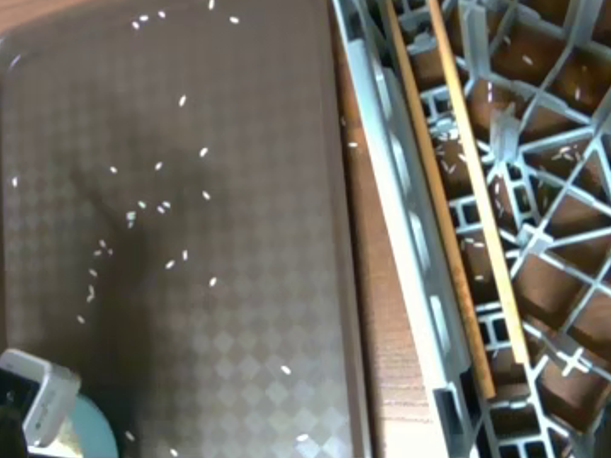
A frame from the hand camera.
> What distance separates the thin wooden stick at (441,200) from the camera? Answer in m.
0.31
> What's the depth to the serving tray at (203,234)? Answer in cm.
38
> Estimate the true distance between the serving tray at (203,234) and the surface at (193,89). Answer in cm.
10
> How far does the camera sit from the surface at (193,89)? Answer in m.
0.40
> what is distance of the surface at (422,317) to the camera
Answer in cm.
23
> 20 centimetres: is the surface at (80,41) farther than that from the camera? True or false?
true
